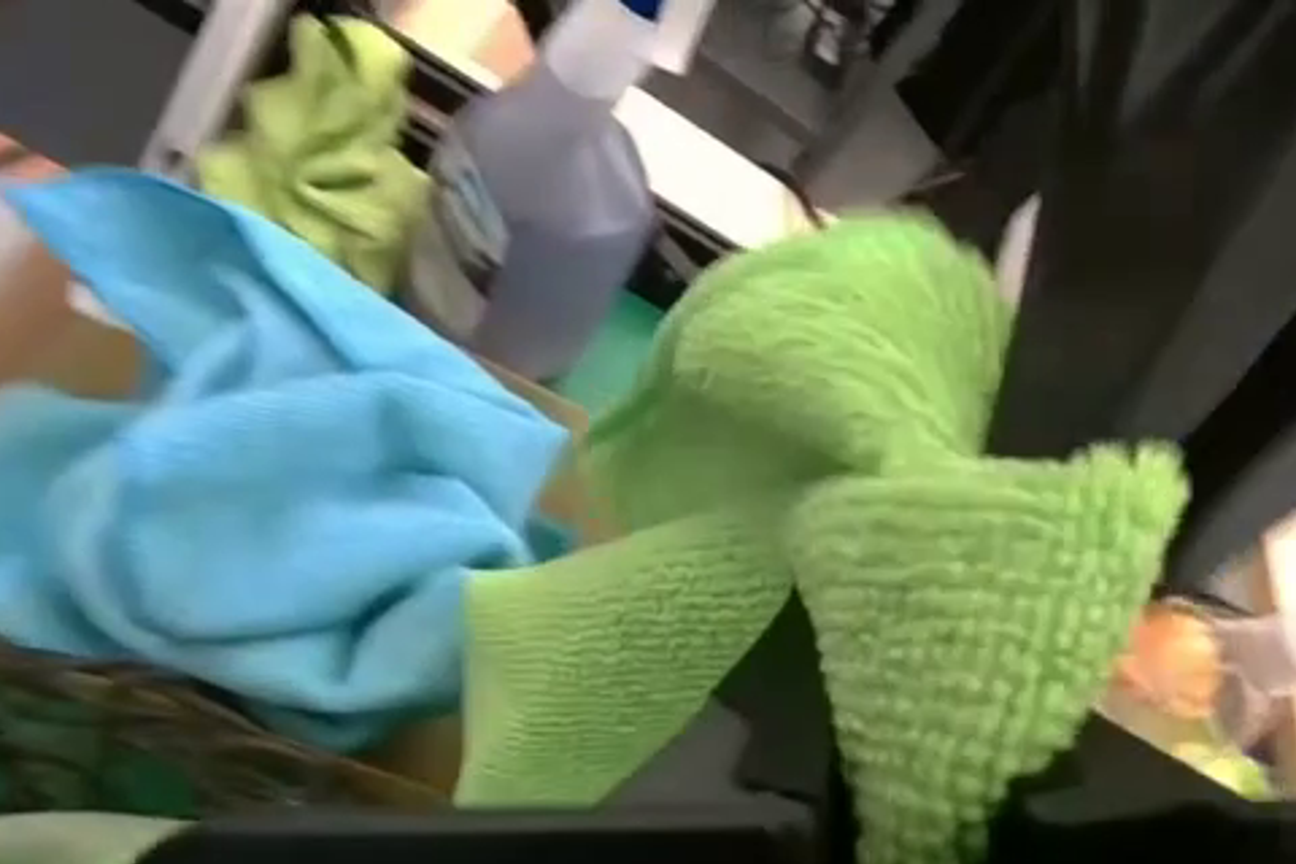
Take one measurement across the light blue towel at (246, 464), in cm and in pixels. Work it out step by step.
True size ≈ 21.1 cm
Endpoints: (19, 386), (525, 560)
Size in the image = √((525 − 19)² + (560 − 386)²) = 535 px
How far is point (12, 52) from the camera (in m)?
1.28
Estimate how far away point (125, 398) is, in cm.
35.6
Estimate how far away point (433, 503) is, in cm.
33.0
